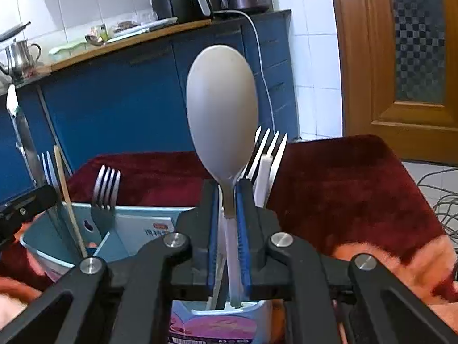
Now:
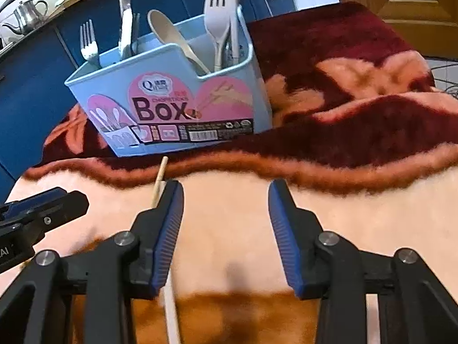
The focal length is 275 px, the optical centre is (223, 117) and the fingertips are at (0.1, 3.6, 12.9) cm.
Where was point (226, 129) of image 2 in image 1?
[217, 342]
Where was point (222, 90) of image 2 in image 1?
[222, 323]
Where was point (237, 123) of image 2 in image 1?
[232, 341]
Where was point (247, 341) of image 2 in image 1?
out of view
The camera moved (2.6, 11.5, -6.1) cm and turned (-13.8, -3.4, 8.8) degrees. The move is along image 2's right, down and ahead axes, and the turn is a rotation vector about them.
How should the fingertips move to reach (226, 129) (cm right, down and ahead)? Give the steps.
In image 1: (217, 342)
Lens distortion: too large to triangulate
Estimated depth ≈ 25.1 cm
Right of the camera = (x - centre x) · depth / focal length = (226 - 223) · 25.1 / 275 = 0.3 cm
Down from the camera = (y - centre y) · depth / focal length = (129 - 117) · 25.1 / 275 = 1.1 cm
Offset = (right, down, depth) - fingertips = (0.3, 1.1, 25.1) - (0.1, 3.6, 12.9) = (0.2, -2.5, 12.2) cm
Between the fingers? no
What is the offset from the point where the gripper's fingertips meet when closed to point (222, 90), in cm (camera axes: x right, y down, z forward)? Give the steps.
In image 1: (222, 323)
Lens distortion: too large to triangulate
Estimated depth ≈ 22.6 cm
Right of the camera = (x - centre x) · depth / focal length = (222 - 223) · 22.6 / 275 = -0.1 cm
Down from the camera = (y - centre y) · depth / focal length = (90 - 117) · 22.6 / 275 = -2.2 cm
Offset = (right, down, depth) - fingertips = (-0.1, -2.2, 22.6) - (0.1, 3.6, 12.9) = (-0.2, -5.8, 9.7) cm
Between the fingers? no
